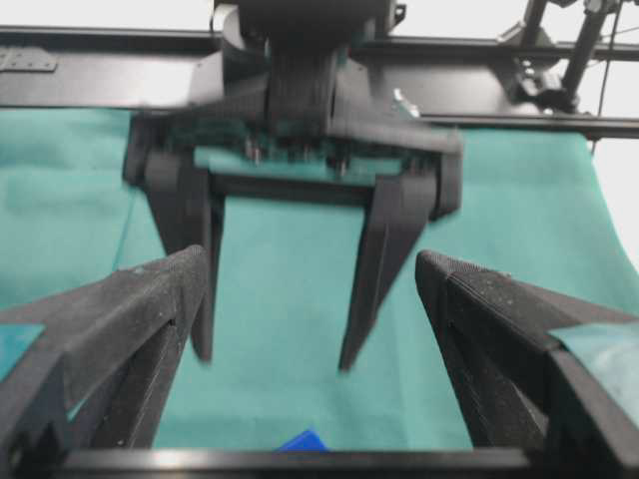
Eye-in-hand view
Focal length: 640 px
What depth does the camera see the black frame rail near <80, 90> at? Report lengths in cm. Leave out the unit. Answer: 71.6
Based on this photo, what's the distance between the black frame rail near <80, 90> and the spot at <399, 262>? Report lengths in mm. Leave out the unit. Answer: 586
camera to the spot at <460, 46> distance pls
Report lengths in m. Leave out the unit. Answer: 0.786
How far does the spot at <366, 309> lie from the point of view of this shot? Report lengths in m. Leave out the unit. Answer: 0.242
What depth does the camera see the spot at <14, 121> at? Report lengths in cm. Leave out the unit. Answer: 65.0
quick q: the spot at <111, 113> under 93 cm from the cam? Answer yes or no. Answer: Yes.
